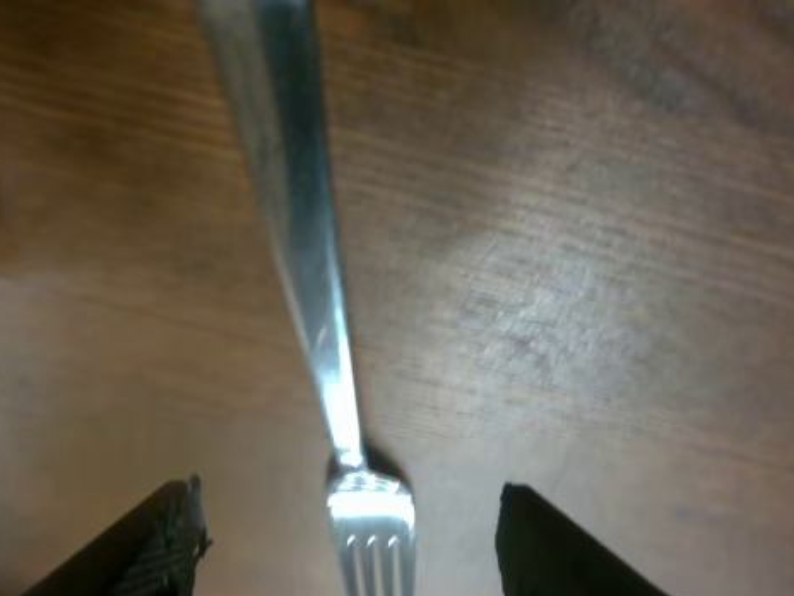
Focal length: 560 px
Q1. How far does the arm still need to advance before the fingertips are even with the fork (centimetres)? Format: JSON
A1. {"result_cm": 3.0}

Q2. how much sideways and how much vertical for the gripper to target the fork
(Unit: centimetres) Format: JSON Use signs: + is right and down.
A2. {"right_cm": -1.3, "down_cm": -7.4}

